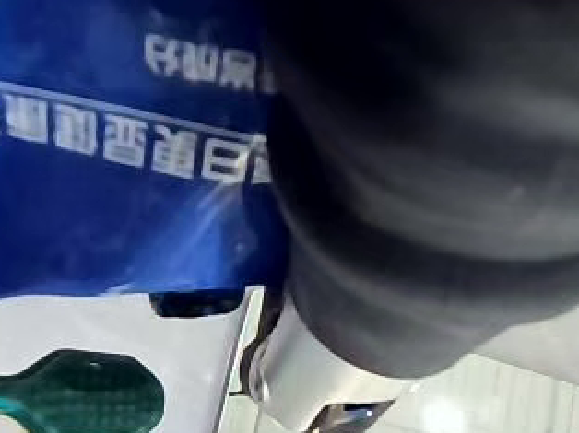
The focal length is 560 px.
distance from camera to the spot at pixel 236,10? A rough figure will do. Roughly 8cm from the viewpoint.
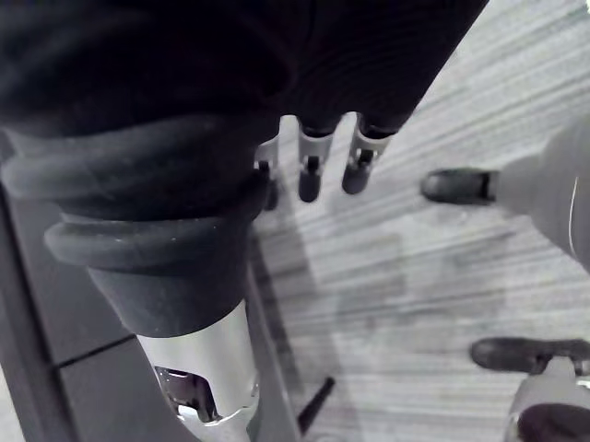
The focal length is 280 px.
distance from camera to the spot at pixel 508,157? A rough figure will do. Roughly 49cm from the viewpoint.
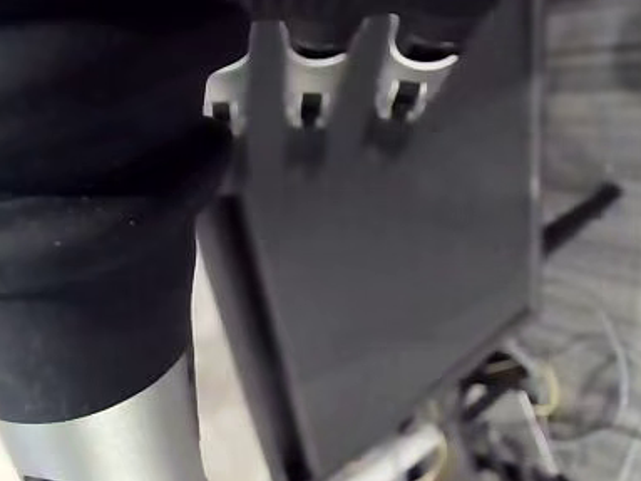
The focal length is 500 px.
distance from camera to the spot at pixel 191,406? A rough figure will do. Roughly 9cm from the viewpoint.
